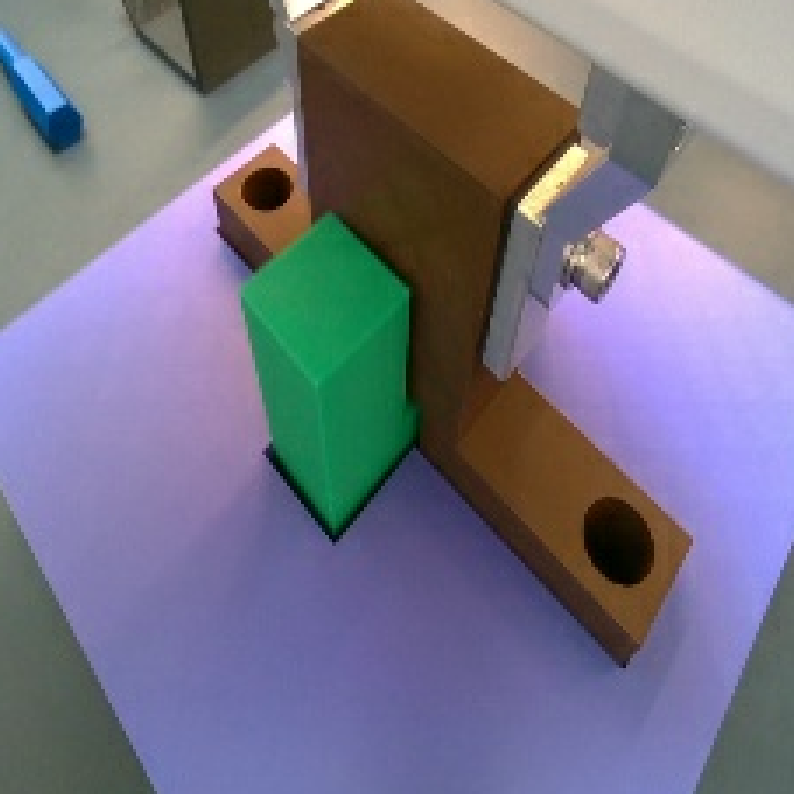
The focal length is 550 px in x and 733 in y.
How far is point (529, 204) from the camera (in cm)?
11.0
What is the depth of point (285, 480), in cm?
16.9
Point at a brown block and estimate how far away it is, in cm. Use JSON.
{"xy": [264, 208], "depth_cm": 22.8}
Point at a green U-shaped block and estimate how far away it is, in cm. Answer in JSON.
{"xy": [327, 320], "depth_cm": 12.6}
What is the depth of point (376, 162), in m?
0.131
